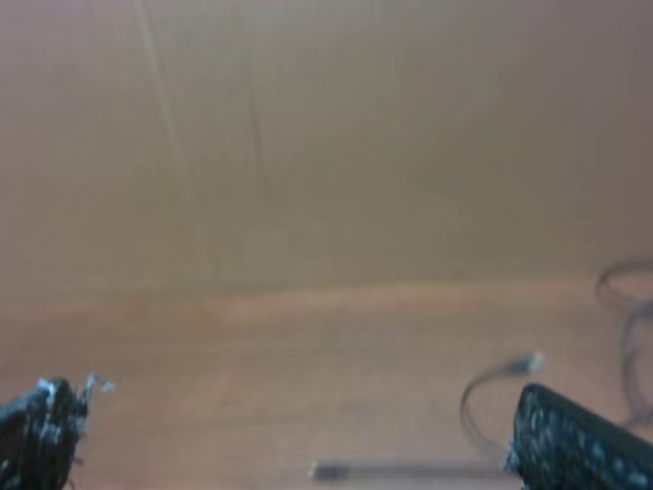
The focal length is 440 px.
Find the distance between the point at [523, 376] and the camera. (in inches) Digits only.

22.1

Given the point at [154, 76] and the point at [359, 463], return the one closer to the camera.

point at [359, 463]

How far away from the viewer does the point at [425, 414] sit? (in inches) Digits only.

20.8

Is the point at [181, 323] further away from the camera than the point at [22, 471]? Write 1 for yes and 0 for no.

1

